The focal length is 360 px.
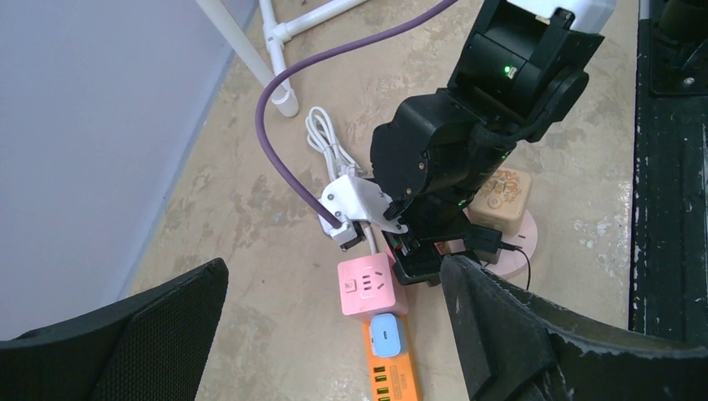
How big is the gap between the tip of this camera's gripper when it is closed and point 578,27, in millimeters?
204

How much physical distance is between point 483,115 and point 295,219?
36.4 centimetres

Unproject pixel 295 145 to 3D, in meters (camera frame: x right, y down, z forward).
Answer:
(-0.109, -0.097, 0.606)

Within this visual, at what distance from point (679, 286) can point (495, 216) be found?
0.658ft

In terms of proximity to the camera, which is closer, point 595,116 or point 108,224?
point 595,116

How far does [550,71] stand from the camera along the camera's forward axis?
0.735 ft

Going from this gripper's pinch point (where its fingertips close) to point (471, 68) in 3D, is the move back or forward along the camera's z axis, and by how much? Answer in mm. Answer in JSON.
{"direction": "forward", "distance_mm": 107}

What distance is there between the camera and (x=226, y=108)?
0.700 m

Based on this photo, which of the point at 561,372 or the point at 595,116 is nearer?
the point at 561,372

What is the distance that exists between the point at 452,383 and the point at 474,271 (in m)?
0.338

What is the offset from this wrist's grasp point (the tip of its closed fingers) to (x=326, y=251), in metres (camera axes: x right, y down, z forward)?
(-0.039, 0.044, 0.364)

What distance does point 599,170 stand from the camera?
0.436 meters

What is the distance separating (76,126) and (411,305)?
55.8 cm

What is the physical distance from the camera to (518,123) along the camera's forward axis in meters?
0.249

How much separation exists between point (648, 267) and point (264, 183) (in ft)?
1.725

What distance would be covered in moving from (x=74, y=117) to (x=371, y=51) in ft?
1.576

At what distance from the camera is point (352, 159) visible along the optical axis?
1.765 ft

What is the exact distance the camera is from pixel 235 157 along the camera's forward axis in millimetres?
641

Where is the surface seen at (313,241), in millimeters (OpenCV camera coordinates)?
(-67, 56, 525)

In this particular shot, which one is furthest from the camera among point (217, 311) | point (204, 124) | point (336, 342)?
point (204, 124)

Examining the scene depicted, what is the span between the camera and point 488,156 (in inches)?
10.48

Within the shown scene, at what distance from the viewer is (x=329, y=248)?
0.513m

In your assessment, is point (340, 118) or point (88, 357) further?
point (340, 118)

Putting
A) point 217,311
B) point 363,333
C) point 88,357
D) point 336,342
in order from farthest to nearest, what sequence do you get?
point 336,342 > point 363,333 > point 217,311 > point 88,357

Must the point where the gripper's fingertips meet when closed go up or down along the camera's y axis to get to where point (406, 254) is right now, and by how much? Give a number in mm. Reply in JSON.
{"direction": "down", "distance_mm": 22}

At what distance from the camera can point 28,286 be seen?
51.2 centimetres

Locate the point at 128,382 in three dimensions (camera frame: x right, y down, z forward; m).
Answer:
(-0.052, 0.040, 0.079)
